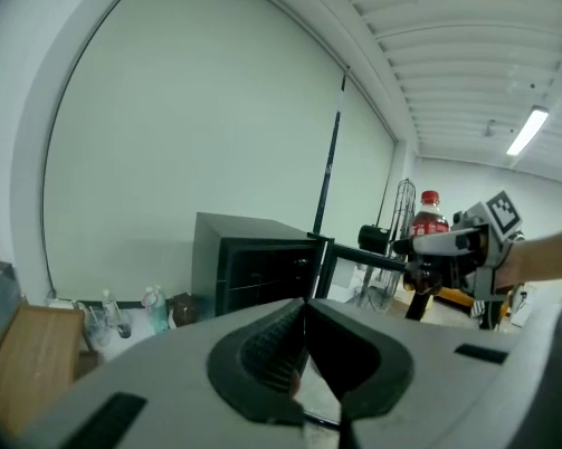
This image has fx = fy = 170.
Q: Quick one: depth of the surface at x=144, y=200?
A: 69.6 centimetres
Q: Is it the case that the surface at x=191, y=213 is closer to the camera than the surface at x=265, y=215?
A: Yep
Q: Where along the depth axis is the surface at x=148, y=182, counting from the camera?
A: 68.9 centimetres
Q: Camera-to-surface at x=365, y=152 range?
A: 179.6 centimetres
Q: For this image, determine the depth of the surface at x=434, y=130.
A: 197.4 centimetres
